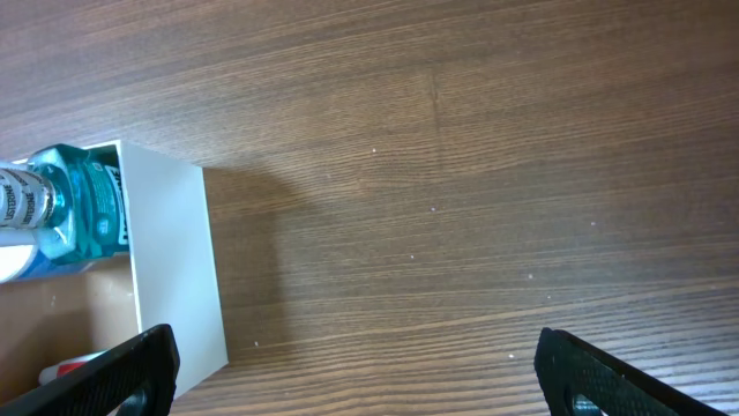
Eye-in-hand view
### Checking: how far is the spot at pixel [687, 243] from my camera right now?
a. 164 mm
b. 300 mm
b.

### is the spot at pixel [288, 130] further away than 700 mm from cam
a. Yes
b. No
b.

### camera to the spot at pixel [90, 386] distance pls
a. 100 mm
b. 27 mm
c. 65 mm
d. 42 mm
c.

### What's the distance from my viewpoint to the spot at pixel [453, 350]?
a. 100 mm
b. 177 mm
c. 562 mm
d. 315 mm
d.

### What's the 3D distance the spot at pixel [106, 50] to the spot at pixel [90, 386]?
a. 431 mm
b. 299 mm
a.

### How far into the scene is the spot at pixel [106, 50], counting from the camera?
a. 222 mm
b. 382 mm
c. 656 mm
b.

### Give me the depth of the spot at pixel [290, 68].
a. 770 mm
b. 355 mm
b.

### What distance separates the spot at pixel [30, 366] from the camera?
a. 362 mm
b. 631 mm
a.

